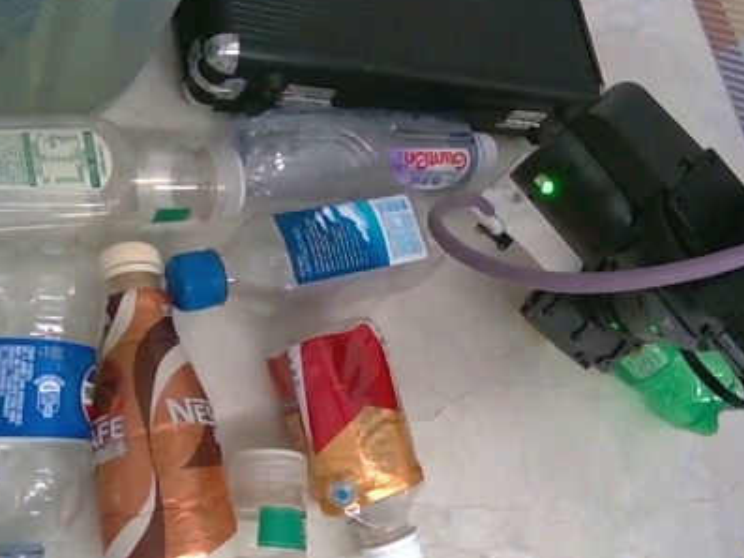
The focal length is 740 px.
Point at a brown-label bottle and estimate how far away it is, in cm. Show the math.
Pixel: (160, 474)
Edges: (93, 421), (205, 397)
Apparent size = √((205 - 93)² + (421 - 397)²) = 115 px
Real size ≈ 5.0 cm
Distance = focal length · real size / apparent size = 740 · 5.0 / 115 = 32.2 cm
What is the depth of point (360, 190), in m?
0.434
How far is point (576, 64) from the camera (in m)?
0.524
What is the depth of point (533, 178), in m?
0.346
